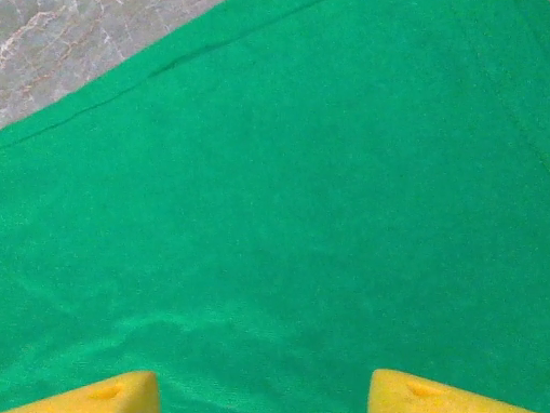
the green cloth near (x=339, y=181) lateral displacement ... right: 3 cm
